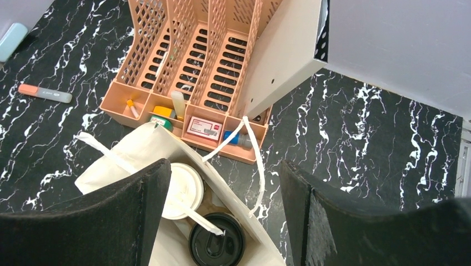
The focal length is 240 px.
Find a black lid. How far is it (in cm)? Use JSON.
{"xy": [216, 250], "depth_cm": 35.7}
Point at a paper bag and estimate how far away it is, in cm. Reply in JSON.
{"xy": [149, 144], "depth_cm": 30.2}
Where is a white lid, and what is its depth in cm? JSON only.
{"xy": [185, 188], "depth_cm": 37.5}
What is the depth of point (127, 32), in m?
0.62
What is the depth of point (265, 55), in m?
0.47
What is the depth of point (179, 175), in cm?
38.1
